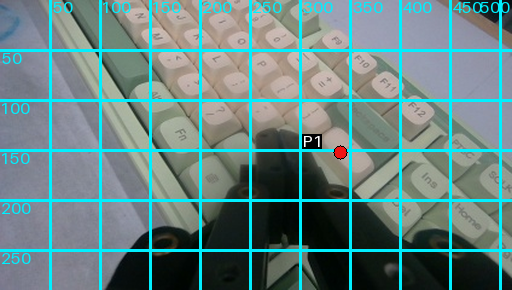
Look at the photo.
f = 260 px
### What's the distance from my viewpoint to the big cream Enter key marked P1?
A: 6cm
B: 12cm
B: 12cm

